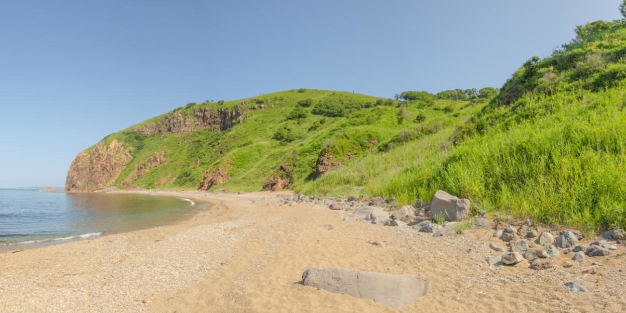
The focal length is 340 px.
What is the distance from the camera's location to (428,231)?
9.14 metres

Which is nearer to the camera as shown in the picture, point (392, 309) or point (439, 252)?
point (392, 309)

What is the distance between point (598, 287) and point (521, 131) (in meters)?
10.2

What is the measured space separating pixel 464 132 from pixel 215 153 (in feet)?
220

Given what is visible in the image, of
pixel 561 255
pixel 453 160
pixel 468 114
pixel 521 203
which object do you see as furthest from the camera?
pixel 468 114

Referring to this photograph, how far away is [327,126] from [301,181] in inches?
850

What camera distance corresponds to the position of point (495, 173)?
11115 millimetres

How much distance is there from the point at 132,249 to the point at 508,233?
10571 mm

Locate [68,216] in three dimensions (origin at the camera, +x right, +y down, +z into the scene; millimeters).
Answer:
(-16820, 4213, 24737)

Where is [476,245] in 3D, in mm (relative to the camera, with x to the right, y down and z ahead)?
(3646, 1982, 7413)

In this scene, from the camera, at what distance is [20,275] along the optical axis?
26.3 ft

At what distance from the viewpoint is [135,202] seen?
4096 centimetres

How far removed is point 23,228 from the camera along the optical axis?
1874 cm

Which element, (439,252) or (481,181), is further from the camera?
(481,181)

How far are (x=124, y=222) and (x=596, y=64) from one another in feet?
88.2

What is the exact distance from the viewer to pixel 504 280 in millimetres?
5319

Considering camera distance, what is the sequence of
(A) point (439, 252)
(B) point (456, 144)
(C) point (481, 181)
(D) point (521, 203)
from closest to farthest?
1. (A) point (439, 252)
2. (D) point (521, 203)
3. (C) point (481, 181)
4. (B) point (456, 144)

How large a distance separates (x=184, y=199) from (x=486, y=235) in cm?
4226

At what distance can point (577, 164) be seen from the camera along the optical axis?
8.87 metres

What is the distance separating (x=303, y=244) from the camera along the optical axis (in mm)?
9454

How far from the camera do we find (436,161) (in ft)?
49.5

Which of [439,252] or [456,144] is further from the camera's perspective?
[456,144]

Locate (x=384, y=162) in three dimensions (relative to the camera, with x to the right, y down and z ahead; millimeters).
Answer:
(4941, 451, 23300)
